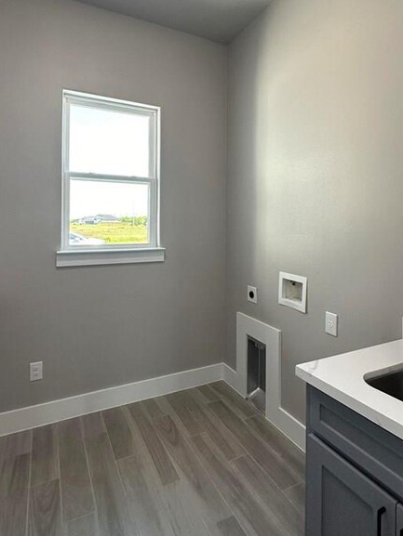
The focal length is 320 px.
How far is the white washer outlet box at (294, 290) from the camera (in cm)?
218.0
